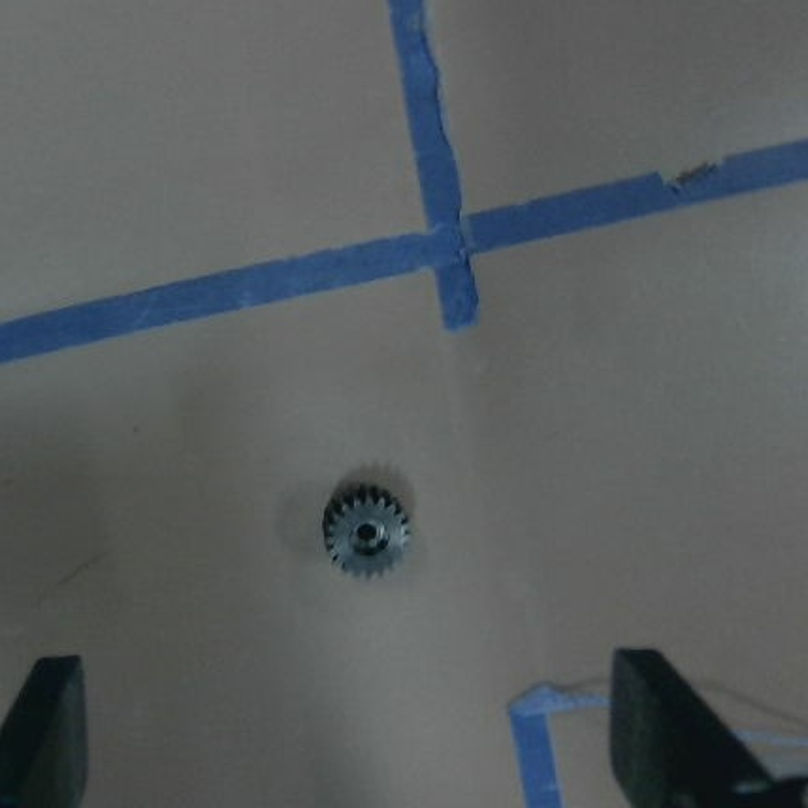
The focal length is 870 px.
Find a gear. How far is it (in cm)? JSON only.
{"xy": [368, 533], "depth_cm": 22.3}
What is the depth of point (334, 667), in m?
0.23
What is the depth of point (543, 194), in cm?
21.5
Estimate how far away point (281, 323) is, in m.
0.22
